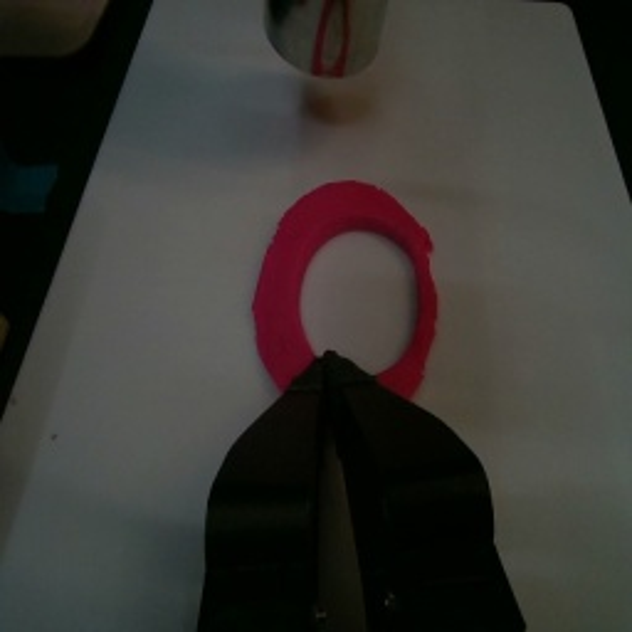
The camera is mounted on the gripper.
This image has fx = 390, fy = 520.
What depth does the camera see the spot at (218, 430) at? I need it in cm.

14.4 centimetres or so.

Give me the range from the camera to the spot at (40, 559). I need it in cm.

Close to 12.9 centimetres.

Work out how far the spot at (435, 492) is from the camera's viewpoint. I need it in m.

Close to 0.072 metres.

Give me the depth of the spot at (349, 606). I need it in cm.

12.0 centimetres from the camera.

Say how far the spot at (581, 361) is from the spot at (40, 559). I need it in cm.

Best guess: 21.2 centimetres.

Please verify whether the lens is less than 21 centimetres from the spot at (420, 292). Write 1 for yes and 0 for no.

1

